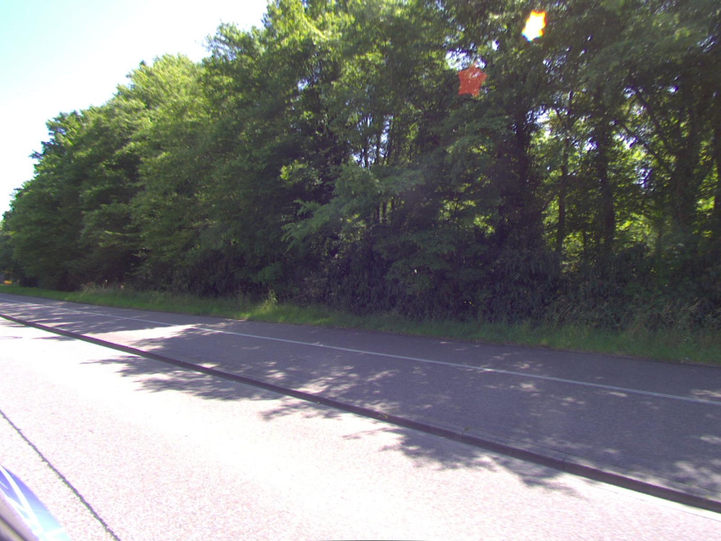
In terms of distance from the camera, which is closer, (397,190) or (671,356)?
(671,356)

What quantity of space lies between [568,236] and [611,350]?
21.6ft

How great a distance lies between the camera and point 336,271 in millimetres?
17029

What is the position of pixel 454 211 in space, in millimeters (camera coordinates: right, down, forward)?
(2667, -1625, 12713)

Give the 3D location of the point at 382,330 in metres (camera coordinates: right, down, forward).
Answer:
(0.57, 1.48, 11.46)

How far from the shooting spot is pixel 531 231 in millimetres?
14303

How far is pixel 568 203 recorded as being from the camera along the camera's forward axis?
14593 millimetres

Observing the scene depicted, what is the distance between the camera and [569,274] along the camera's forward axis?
12244mm

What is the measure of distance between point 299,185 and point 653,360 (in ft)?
39.8

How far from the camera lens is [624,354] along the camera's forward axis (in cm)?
750

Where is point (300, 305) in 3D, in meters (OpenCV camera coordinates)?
(-2.35, 1.36, 17.90)

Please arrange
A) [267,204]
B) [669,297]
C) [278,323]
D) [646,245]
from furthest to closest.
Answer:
[267,204], [278,323], [646,245], [669,297]

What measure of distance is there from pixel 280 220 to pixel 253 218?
5.87 meters

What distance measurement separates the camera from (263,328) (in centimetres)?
1333

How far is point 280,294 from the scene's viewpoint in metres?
19.2

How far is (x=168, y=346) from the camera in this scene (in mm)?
10550

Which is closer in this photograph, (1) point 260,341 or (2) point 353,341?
(2) point 353,341

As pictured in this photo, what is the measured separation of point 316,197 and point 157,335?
1073cm

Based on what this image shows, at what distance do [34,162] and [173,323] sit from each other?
4345cm

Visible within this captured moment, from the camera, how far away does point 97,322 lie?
16.7m

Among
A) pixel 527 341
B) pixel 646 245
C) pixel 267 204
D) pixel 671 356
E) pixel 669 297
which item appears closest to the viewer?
pixel 671 356

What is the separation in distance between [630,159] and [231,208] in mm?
14954

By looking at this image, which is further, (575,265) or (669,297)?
(575,265)
